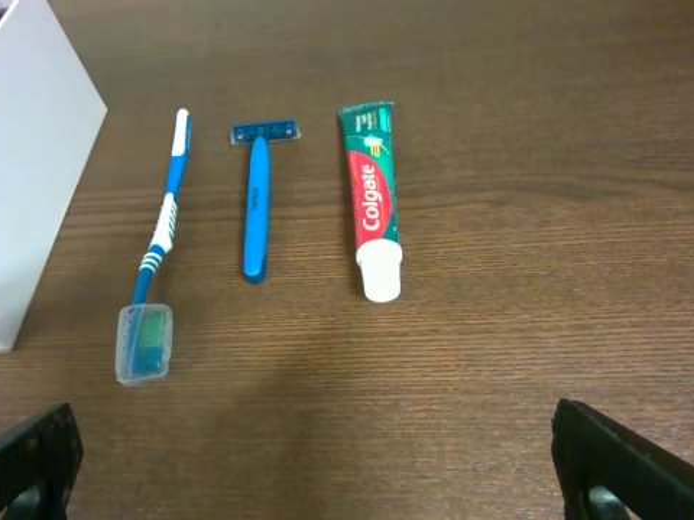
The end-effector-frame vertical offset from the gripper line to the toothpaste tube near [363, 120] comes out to 2.9 cm up.
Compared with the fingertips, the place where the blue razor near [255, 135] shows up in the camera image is higher.
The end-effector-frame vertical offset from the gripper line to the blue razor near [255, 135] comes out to 1.8 cm up.
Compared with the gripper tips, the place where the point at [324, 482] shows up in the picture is lower.
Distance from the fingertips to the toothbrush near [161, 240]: 17.8 cm.
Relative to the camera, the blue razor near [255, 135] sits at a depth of 29.9 cm.
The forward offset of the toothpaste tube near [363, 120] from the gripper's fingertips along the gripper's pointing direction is 22.0 cm.
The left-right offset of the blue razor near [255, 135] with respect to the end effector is 3.3 cm to the left.
